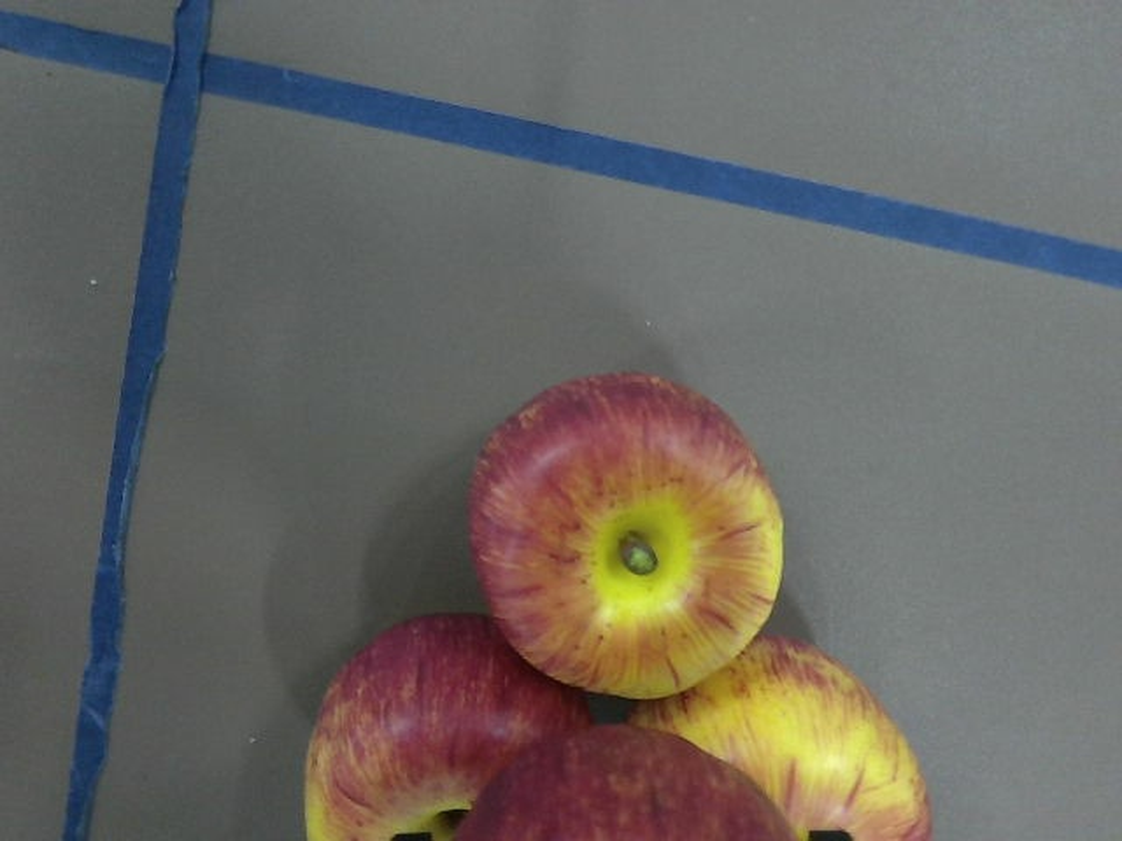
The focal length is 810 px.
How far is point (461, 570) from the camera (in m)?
0.22
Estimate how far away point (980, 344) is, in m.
0.22
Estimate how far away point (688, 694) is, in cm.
18.4
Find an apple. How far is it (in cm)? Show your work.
Pixel: (624, 508)
Endpoints: (533, 398), (715, 670)
Size in pixels = √((715 - 533)² + (670 - 398)²) = 327 px
Actual size ≈ 6.8 cm
Depth = focal length × actual size / size in pixels = 810 × 6.8 / 327 = 16.8 cm
